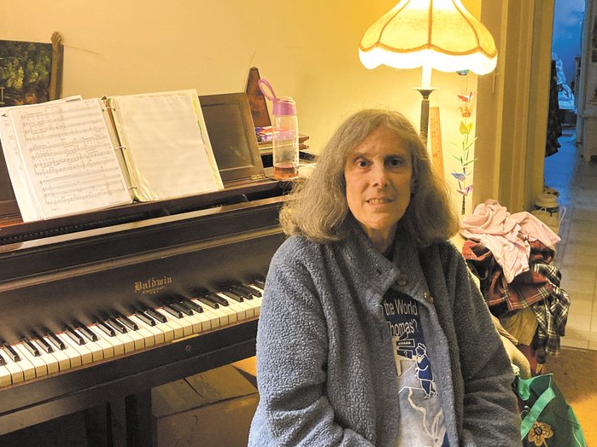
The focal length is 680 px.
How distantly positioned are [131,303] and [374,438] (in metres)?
0.82

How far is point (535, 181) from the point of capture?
5.37 m

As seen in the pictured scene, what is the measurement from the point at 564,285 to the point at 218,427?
2672 mm

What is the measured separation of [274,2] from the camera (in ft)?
9.76

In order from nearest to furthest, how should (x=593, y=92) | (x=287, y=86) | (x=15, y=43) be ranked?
(x=15, y=43), (x=287, y=86), (x=593, y=92)

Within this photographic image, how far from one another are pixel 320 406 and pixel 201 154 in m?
0.99

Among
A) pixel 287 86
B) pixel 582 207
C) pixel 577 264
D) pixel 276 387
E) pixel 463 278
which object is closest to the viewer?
pixel 276 387

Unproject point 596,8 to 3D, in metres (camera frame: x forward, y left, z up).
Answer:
(7.66, -3.38, 2.43)

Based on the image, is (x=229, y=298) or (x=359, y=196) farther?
(x=229, y=298)

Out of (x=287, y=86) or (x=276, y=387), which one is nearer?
(x=276, y=387)

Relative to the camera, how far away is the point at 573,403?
295 cm

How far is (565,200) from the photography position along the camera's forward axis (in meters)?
6.21

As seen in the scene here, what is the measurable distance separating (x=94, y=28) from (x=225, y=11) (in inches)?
23.3

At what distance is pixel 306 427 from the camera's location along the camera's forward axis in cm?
130

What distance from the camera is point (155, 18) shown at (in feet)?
8.72

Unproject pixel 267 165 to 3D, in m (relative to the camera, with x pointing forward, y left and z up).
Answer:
(2.50, 0.11, 0.22)

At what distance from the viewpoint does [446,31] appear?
8.28 feet

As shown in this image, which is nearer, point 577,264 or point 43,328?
point 43,328

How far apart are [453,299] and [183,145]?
958mm

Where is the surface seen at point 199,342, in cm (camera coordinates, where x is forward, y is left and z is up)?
(185, 27, -32)

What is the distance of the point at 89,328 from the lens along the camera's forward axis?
1780mm

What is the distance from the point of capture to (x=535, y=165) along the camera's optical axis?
5.32 meters

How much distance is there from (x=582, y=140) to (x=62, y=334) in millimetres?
8074
